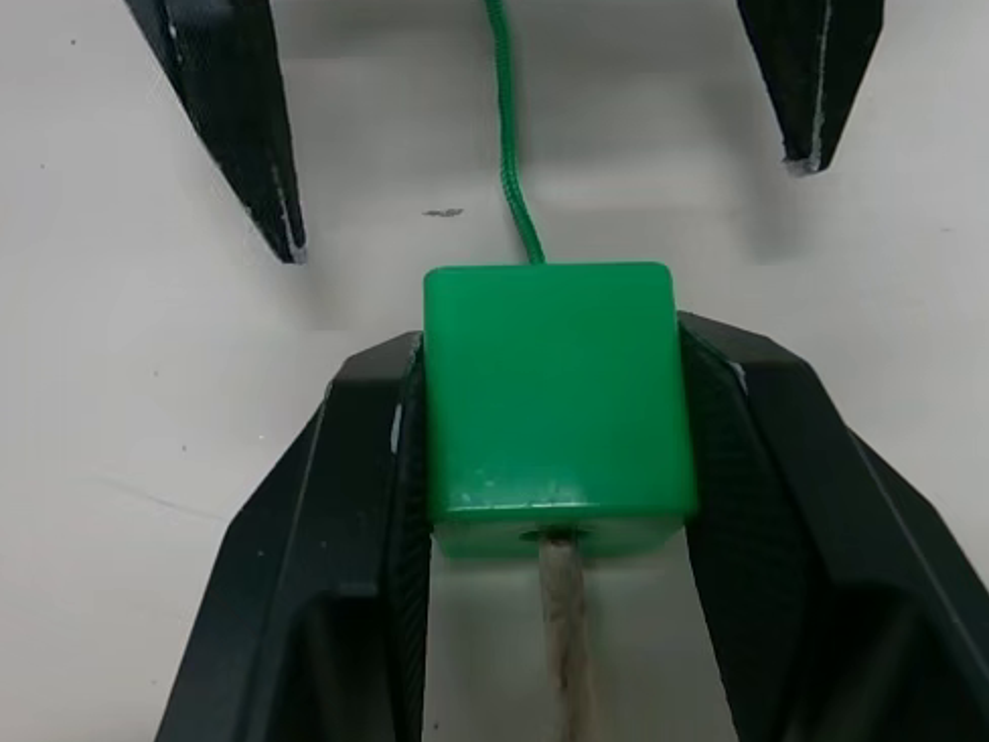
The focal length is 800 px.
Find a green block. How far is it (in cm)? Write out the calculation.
Pixel: (554, 359)
Endpoints: (555, 267), (563, 530)
Apparent size = √((563 − 555)² + (530 − 267)²) = 263 px
Physical size ≈ 2.8 cm
Depth = focal length × physical size ÷ apparent size = 800 × 2.8 ÷ 263 = 8.5 cm
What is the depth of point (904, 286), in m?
0.114
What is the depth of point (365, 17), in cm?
13.3
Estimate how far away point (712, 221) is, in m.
0.117
